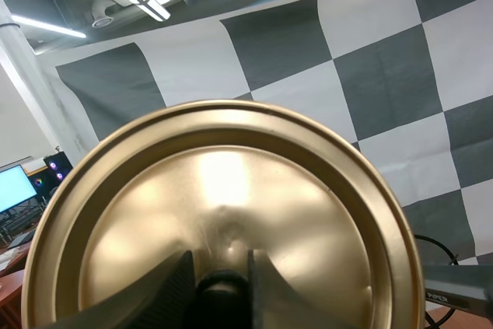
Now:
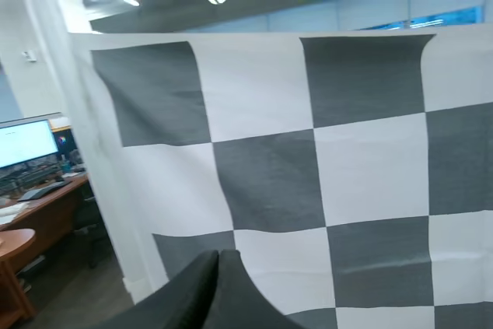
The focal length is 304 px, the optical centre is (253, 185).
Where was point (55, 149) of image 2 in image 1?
[34, 192]
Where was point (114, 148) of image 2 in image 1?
[92, 143]
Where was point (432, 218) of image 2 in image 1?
[361, 142]
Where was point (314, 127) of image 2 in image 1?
[251, 90]
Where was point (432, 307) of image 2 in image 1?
hidden
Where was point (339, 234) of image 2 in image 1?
hidden
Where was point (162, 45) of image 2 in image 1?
[113, 49]
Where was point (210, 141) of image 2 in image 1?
hidden
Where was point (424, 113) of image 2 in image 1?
[332, 60]
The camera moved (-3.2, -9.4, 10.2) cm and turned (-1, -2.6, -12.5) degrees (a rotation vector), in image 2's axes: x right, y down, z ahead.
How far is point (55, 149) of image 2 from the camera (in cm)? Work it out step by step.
In image 1: (34, 192)
Lens distortion: small
Corrected for the turn = (34, 192) rotated by (1, 2.6, 12.5) degrees = (58, 142)
Disparity in y = 142 - 149 = -7 px, too small to triangulate
Depth by eye ~ 348.3 cm
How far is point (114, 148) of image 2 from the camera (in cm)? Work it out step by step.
In image 1: (92, 143)
Lens distortion: small
Corrected for the turn = (92, 143) rotated by (1, 2.6, 12.5) degrees = (122, 107)
Disparity in y = 107 - 148 = -41 px
Pixels from centre = 107 - 185 = -78 px
Depth = (focal length * move down - pixels from centre * move ahead) / disparity = (304 * (-9.4) - (-78) * 10.2) / (-41) = (-2857.6 - (-795.6)) / (-41) = -2062 / (-41) = 50.3 cm
